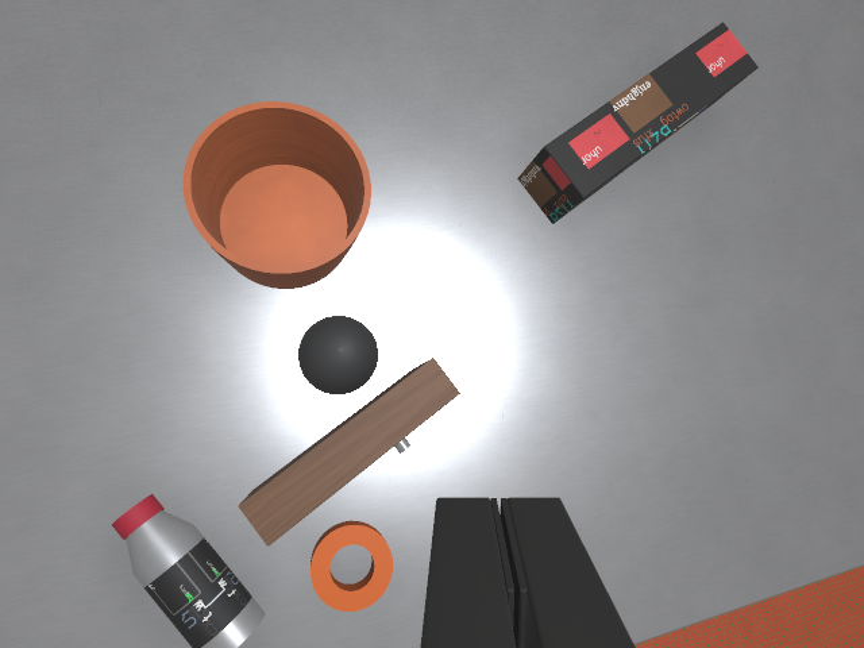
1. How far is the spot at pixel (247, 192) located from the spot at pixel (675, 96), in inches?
15 in
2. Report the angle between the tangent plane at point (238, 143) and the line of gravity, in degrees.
6°
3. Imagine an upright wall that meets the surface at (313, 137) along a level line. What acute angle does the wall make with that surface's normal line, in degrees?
84°
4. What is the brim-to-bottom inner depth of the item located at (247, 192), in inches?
3 in
